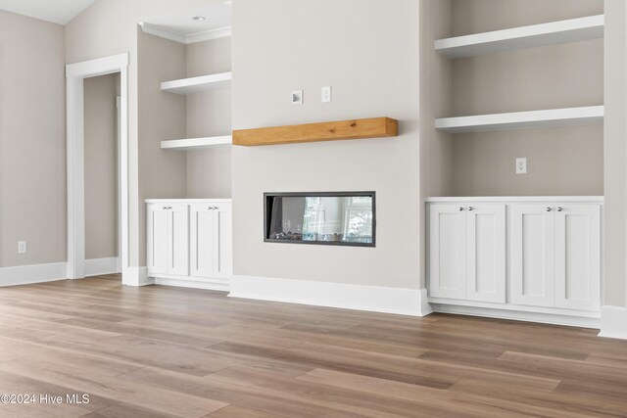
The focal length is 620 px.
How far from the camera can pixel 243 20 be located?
5.09 meters

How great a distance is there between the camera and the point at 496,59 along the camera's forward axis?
14.7ft

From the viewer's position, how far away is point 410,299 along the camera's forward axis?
4234 millimetres

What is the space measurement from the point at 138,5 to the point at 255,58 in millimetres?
1555

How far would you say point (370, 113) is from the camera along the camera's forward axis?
445 centimetres

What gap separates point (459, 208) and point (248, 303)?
174 centimetres

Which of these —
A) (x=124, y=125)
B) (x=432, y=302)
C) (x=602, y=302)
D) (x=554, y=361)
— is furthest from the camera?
(x=124, y=125)

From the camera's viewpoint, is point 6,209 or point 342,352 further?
point 6,209

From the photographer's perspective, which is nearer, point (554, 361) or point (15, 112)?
point (554, 361)

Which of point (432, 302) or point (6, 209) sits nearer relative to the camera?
point (432, 302)

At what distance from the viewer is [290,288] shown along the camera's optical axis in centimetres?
480

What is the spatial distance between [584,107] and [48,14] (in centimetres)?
506

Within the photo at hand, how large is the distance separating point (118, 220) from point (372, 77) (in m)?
3.80

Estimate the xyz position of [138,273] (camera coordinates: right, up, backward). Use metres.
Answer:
(-1.64, -0.61, -5.79)

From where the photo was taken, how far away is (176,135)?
6160 mm

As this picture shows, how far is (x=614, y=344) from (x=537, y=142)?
1543 millimetres

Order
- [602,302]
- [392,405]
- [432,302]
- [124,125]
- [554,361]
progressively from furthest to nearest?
[124,125] > [432,302] > [602,302] > [554,361] > [392,405]

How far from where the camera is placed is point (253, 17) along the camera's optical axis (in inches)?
198

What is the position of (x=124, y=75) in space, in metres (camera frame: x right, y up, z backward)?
(-1.79, 1.26, -5.86)

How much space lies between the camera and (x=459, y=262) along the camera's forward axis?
418 cm

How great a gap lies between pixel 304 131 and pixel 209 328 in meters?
1.61

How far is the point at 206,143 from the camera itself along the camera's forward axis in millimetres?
5590

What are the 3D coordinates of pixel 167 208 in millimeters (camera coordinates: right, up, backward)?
(-1347, 9, -5684)
